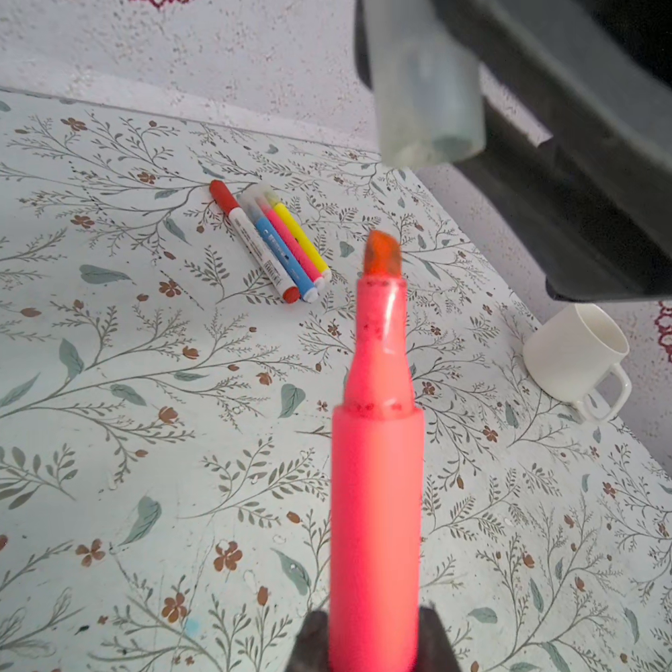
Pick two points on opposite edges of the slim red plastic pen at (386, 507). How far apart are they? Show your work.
Real span ≈ 1.4 cm
Edge pixels: (331, 506), (420, 508)
Apparent span = sqrt((420 - 331)^2 + (508 - 506)^2) = 89 px
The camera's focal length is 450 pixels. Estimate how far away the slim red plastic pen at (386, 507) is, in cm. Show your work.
Distance = focal length * real span / apparent span = 450 * 1.4 / 89 = 7.1 cm
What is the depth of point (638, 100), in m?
0.06
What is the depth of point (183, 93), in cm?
53.3
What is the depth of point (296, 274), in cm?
42.5
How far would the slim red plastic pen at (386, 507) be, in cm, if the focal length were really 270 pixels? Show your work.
Distance = focal length * real span / apparent span = 270 * 1.4 / 89 = 4.2 cm
